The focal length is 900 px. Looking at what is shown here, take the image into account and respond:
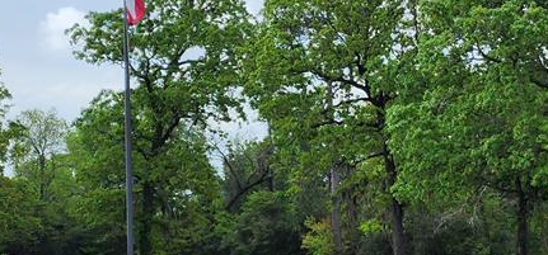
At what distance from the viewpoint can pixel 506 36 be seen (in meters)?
29.2

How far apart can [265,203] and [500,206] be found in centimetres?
3264

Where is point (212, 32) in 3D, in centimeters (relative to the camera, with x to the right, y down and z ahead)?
(-283, -439, 4197)

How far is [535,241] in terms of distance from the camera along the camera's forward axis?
37.6 meters

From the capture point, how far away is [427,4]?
33064mm

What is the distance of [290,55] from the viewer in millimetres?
38531

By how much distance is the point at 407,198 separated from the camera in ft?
109

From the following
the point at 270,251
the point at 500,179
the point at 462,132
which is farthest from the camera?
the point at 270,251

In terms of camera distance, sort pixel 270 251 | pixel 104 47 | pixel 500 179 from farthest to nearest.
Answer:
pixel 270 251 → pixel 104 47 → pixel 500 179

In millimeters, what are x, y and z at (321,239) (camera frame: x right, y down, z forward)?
(2899, 6914, 55620)

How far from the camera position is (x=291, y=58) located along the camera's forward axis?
38.6m

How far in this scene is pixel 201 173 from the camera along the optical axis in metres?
41.6

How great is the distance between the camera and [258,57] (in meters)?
38.4

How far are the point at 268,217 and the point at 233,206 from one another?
6.86 meters

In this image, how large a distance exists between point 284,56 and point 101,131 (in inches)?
365

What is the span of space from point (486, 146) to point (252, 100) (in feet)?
44.7

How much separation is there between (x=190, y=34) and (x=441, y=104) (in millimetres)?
15016

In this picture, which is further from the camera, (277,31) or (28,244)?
(28,244)

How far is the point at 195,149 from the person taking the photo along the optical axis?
138ft

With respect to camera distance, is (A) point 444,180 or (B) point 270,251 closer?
(A) point 444,180

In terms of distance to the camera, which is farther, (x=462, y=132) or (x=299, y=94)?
(x=299, y=94)

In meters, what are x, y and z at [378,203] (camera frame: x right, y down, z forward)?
(4.57, 3.35, 39.65)

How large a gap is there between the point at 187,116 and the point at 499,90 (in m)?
17.5
